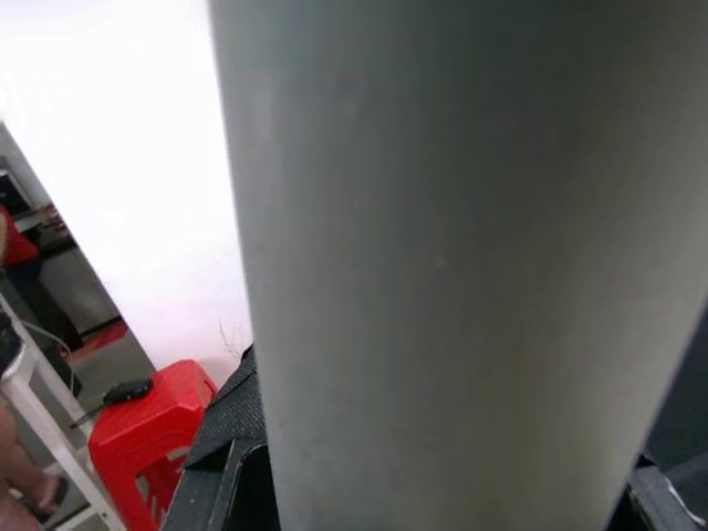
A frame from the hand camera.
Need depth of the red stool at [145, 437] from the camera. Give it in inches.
approx. 38.8 in
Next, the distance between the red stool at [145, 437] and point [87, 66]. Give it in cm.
approx. 78.9 cm
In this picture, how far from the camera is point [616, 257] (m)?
approx. 0.043 m
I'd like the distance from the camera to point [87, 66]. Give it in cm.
approx. 88.6 cm
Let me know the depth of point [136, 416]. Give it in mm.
approx. 1009 mm
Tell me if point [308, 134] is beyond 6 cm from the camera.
no
